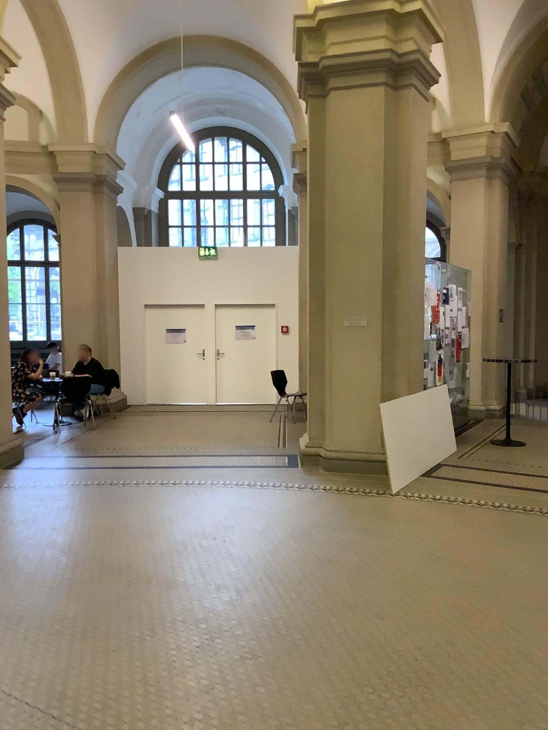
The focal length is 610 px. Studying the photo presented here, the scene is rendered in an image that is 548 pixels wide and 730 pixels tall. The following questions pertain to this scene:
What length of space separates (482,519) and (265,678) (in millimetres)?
2694

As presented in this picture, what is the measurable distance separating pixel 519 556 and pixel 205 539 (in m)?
2.14

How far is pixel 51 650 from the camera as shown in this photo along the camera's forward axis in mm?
2871

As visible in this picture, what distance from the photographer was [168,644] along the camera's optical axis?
293 centimetres

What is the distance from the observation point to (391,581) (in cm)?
363

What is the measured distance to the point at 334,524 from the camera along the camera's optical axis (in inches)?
183

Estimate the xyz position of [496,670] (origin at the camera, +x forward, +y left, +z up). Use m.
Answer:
(2.70, -0.98, -1.37)

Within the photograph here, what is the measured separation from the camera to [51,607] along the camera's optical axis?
3.31 meters

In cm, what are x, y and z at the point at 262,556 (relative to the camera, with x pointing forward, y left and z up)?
(403, 8, -128)

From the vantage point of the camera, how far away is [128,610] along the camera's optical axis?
3.27 m

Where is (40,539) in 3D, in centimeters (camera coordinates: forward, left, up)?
(436, 169, -126)

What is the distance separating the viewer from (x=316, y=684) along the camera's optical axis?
260 centimetres

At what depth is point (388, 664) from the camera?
275 centimetres

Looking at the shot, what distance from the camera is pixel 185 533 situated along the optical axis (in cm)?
447
